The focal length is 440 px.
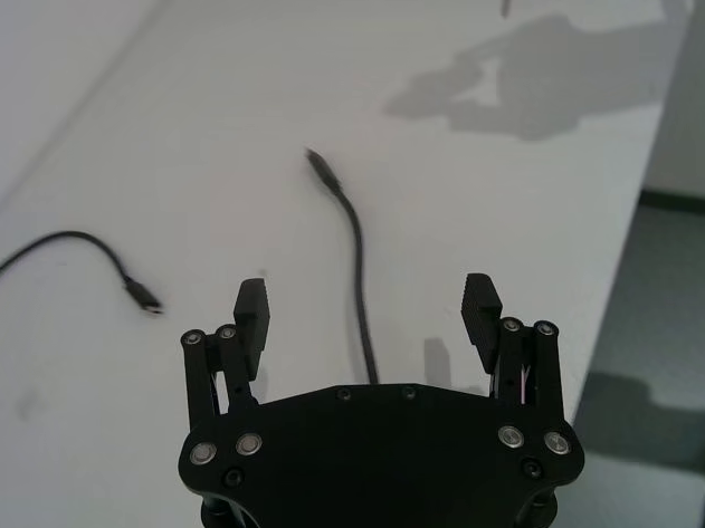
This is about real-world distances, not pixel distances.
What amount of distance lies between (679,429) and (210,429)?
37.60 inches

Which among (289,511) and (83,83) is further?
(83,83)

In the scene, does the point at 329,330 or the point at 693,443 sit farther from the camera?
the point at 693,443

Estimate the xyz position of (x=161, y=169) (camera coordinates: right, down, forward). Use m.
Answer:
(-0.183, -0.091, 0.420)

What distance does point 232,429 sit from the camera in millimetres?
101

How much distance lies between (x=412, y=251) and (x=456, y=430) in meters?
0.208

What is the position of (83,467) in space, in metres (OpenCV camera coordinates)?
(-0.171, 0.130, 0.276)

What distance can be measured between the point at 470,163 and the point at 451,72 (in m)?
0.105

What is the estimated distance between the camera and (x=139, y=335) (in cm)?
32.4

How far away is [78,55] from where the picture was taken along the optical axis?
1.569 ft

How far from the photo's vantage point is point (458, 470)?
0.087 metres

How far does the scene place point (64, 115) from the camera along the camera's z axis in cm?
47.7

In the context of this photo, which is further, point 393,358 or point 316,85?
point 316,85

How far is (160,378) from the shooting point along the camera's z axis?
0.298 m

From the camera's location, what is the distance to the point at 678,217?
1.007 metres

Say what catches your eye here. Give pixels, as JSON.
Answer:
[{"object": "small plug", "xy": [316, 162]}, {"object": "data cable", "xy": [355, 255]}]

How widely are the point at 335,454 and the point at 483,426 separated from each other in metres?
0.033

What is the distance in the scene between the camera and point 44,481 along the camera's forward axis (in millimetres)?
278
